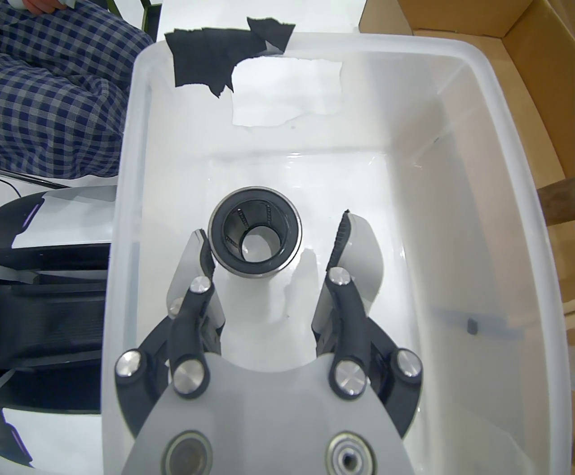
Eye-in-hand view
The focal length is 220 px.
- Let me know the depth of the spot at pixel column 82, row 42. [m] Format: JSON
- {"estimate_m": 0.332}
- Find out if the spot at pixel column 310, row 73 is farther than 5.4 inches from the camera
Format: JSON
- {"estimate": true}
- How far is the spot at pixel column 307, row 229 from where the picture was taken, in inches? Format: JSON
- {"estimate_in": 7.5}
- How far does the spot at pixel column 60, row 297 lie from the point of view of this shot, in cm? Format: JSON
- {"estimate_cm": 43.1}
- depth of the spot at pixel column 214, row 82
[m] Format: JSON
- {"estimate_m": 0.129}
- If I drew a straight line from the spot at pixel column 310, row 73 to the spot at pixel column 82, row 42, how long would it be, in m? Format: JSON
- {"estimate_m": 0.413}
